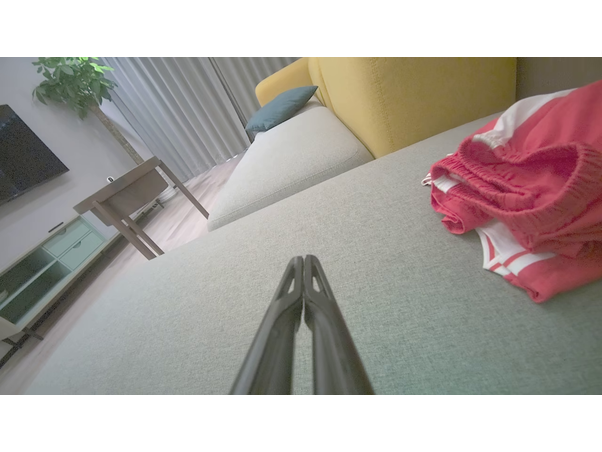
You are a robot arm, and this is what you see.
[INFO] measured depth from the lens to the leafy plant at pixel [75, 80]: 241.4cm
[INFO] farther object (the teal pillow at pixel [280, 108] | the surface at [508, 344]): the teal pillow at pixel [280, 108]
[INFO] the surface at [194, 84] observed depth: 317.6cm
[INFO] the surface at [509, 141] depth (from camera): 18.1cm
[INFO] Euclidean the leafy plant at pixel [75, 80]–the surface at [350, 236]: 382.7cm
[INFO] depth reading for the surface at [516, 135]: 18.3cm
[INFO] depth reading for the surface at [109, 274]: 194.4cm
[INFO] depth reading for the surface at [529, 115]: 18.9cm
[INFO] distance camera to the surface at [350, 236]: 28.0cm
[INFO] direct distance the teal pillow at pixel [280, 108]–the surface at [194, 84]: 249.2cm
